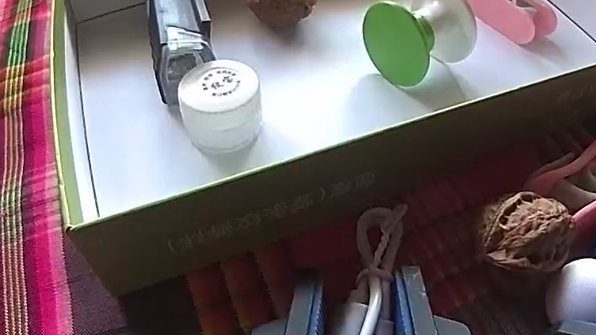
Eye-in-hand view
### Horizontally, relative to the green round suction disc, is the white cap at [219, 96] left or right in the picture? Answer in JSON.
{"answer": "left"}

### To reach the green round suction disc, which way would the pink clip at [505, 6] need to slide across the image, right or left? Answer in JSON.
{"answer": "left"}

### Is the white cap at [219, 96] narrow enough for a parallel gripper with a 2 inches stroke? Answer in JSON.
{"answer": true}

